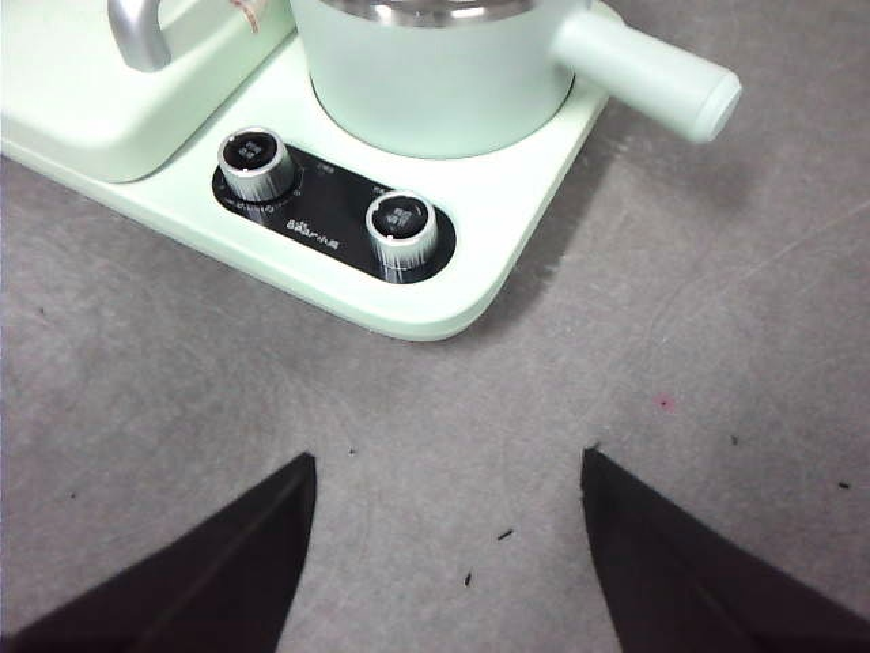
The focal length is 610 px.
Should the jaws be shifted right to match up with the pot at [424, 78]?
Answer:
No.
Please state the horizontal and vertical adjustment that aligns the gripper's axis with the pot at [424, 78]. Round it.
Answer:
It's 0.01 meters left and 0.08 meters up in the gripper's frame.
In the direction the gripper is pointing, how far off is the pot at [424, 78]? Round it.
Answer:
0.20 meters from the fingertips.
